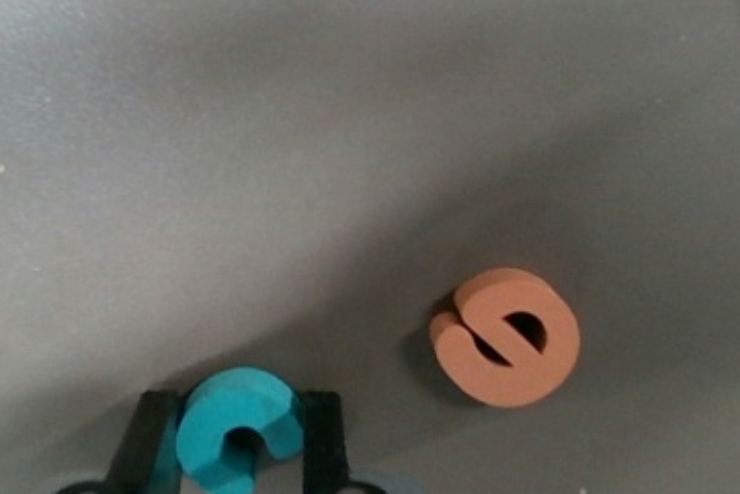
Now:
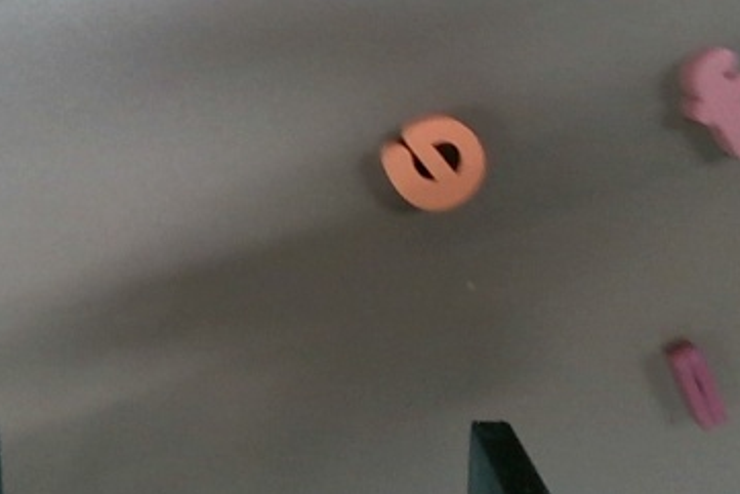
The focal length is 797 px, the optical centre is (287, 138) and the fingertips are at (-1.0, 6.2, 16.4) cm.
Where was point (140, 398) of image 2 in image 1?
out of view
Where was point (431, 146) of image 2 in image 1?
[500, 320]
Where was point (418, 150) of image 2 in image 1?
[483, 329]
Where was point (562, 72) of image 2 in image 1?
[672, 186]
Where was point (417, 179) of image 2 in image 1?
[486, 368]
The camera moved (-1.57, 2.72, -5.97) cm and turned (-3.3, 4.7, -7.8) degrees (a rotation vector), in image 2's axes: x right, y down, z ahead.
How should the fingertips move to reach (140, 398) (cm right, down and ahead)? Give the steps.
Same point in image 1: out of view, so can't triangulate
Depth ≈ 23.4 cm
Right of the camera = (x − centre x) × depth ÷ focal length = (140 − 287) × 23.4 ÷ 797 = -4.3 cm
Down from the camera = (y − centre y) × depth ÷ focal length = (398 − 138) × 23.4 ÷ 797 = 7.6 cm
From the fingertips = (right, down, depth) − fingertips = (-4.3, 7.6, 23.4) − (-1.0, 6.2, 16.4) = (-3.3, 1.4, 7.0) cm
Would the fingertips close on that exact spot? no
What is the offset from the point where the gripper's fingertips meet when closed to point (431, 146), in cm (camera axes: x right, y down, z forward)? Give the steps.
Same point in image 1: (500, 320)
Lens distortion: small
With the camera's turn undone = (500, 320) rotated by (3.3, -4.7, 7.8) degrees = (407, 292)
Shift in y = 292 − 146 = 146 px
Pixels from centre = 292 − 138 = 154 px
Depth = (focal length × move down − pixels from centre × move ahead) ÷ shift = (797 × 2.72 − 154 × (-5.97)) ÷ 146 = (2167.84 − (-919.38)) ÷ 146 = 3087.22 ÷ 146 = 21.1 cm
Right of the camera = (x − centre x) × depth ÷ focal length = (431 − 287) × 21.1 ÷ 797 = 3.8 cm
Down from the camera = (y − centre y) × depth ÷ focal length = (146 − 138) × 21.1 ÷ 797 = 0.2 cm
From the fingertips = (right, down, depth) − fingertips = (3.8, 0.2, 21.1) − (-1.0, 6.2, 16.4) = (4.8, -6.0, 4.7) cm
Would the fingertips close on that exact spot? no
